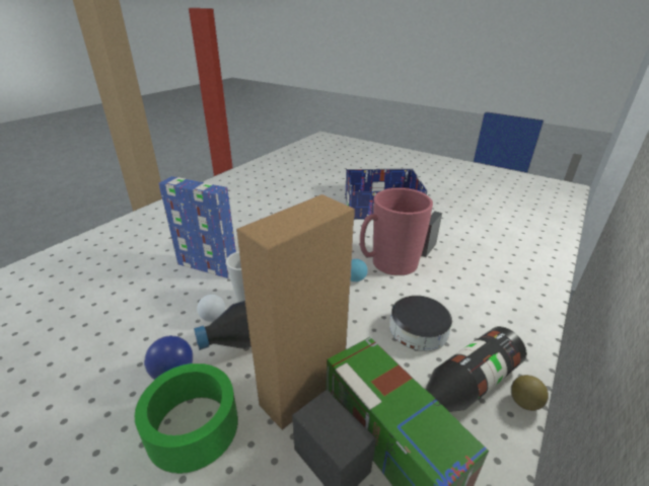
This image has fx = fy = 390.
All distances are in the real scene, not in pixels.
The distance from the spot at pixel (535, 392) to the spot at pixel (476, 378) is 7 cm.
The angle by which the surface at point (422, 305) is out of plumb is 90 degrees.
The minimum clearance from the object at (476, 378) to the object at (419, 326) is 3 cm.
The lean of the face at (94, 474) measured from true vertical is 90 degrees.
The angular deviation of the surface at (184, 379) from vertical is 1 degree.
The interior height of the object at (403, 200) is 12 cm.
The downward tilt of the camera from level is 32 degrees.
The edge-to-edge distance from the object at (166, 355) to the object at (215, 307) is 6 cm.
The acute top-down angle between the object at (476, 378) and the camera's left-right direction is 36 degrees.
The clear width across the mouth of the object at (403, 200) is 9 cm.
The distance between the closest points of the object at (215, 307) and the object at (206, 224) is 8 cm.
